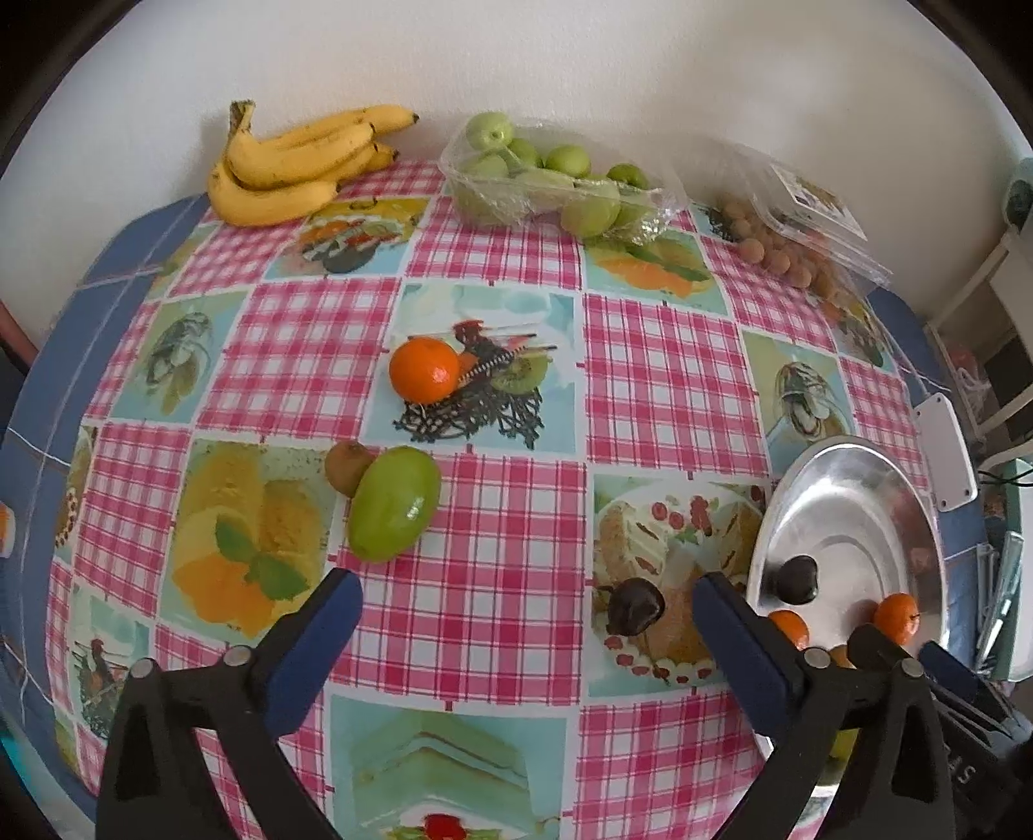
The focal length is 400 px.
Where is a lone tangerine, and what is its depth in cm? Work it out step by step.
Location: (425, 369)
Opposite edges: (399, 395), (449, 345)
Size in the image = √((449 - 399)² + (395 - 345)²) = 71 px
Actual size ≈ 3.6 cm
Distance = focal length · actual size / size in the image = 400 · 3.6 / 71 = 20.3 cm
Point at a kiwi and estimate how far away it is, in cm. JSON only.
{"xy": [347, 466], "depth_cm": 17.3}
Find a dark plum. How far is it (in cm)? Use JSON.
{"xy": [634, 608], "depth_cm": 16.3}
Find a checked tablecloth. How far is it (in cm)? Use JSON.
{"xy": [491, 517], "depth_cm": 19.3}
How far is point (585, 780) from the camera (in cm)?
14.3
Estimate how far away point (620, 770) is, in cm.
14.6
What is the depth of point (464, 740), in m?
0.148
